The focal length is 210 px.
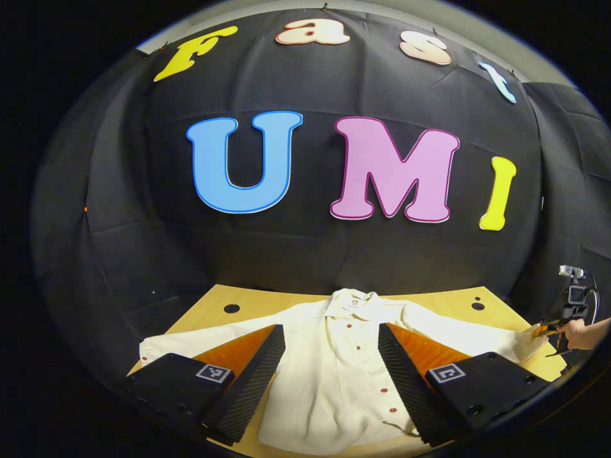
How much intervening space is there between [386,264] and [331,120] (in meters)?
0.493

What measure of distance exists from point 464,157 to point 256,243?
2.256ft

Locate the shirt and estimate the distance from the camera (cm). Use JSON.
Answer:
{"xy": [333, 375], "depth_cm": 31.8}

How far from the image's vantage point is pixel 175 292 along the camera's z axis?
0.688 meters

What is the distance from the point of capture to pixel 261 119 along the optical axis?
17.68 inches

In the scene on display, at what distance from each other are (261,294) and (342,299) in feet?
0.933

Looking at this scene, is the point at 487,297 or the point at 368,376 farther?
the point at 487,297

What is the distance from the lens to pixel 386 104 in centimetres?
40.1

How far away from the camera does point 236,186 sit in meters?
0.522

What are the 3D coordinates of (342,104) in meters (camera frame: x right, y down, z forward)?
(0.081, -0.359, 0.419)

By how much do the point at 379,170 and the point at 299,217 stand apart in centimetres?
25.1

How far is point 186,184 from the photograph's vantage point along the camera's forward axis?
0.532 meters

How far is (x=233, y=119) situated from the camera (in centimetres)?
45.1

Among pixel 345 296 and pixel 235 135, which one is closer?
pixel 235 135

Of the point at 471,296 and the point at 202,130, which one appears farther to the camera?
the point at 471,296

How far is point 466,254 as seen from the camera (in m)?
0.533

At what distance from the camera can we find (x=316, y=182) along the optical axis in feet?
1.652

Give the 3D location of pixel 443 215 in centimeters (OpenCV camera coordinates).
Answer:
(39.3, -4.8, 48.7)
